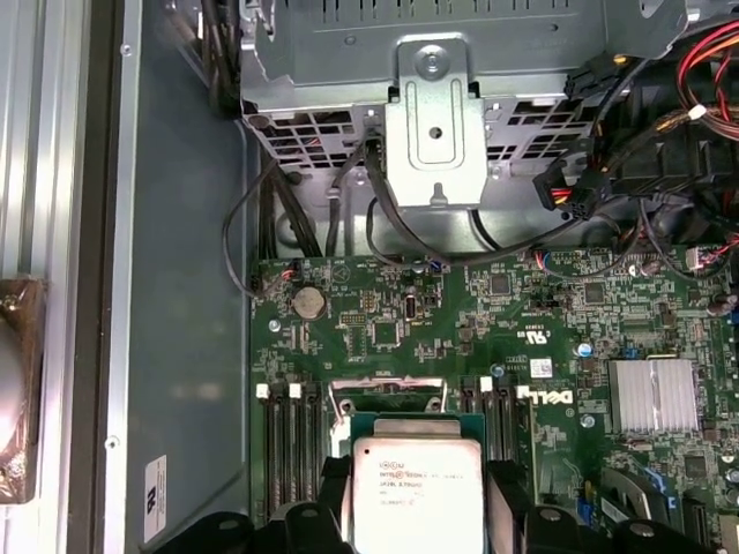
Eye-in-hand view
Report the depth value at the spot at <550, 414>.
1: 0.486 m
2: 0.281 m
2
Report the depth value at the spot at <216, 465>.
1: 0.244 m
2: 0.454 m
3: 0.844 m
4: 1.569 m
1
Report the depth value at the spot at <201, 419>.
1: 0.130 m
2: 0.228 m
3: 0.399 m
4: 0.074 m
2
